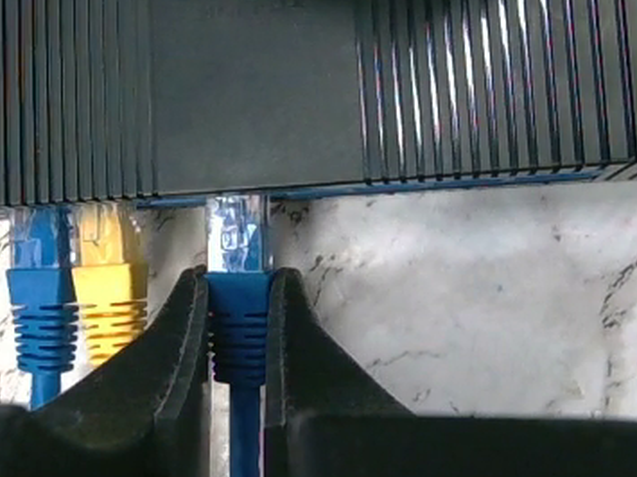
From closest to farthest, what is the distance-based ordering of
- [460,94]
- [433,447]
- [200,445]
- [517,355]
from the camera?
[433,447], [200,445], [460,94], [517,355]

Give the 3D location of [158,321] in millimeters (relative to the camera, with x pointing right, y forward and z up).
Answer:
(-25, 110, -13)

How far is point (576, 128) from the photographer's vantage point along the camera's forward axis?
117 millimetres

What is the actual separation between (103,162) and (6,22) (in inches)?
1.39

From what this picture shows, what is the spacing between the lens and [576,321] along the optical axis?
0.140 metres

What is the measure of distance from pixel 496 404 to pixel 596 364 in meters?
0.021

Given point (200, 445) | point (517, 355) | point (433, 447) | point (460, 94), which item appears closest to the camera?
point (433, 447)

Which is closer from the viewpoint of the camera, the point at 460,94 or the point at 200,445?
the point at 200,445

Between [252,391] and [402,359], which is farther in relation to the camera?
[402,359]

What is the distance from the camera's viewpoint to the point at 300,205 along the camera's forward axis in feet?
0.505

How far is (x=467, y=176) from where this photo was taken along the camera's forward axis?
4.75 inches

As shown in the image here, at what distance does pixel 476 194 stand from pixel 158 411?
3.47 inches

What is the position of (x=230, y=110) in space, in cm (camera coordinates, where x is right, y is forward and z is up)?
(-1.6, 12.5, 2.3)

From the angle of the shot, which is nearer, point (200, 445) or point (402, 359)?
point (200, 445)

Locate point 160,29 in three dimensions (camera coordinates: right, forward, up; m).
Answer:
(-0.029, 0.126, 0.039)

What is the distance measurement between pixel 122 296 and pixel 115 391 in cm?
5.7

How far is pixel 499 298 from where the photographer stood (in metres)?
0.144

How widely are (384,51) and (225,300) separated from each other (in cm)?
5.2

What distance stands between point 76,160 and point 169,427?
7.5 cm

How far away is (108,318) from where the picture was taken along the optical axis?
14.0cm

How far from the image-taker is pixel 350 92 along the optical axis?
0.121 meters

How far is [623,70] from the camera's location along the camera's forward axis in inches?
4.57

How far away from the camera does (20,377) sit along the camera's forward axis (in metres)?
0.172
